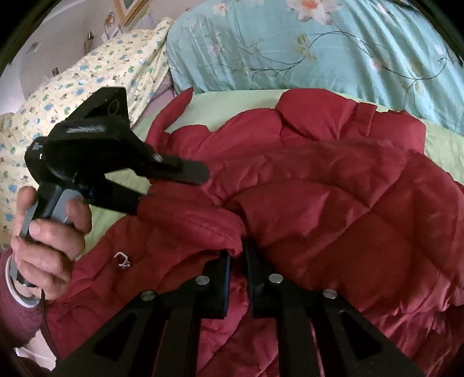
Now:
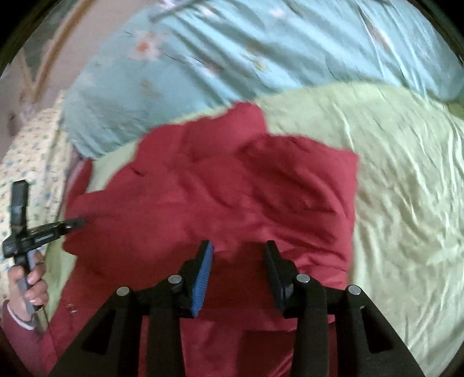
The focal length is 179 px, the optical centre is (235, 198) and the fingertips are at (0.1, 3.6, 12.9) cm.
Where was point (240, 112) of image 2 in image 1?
[412, 120]
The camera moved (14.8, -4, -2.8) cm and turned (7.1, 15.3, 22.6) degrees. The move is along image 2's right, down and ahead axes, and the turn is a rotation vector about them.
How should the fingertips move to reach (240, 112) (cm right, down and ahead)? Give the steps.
Match in image 1: (412, 120)
Lens distortion: too large to triangulate
Depth by eye ≈ 24.5 cm
Right of the camera ≈ 0.7 cm
Down from the camera ≈ -12.7 cm
Offset = (right, down, depth) − fingertips = (0.7, -12.7, 24.5) − (0.1, 3.6, 12.9) = (0.6, -16.3, 11.6) cm
If I closed now, would that point be between the fingertips? no
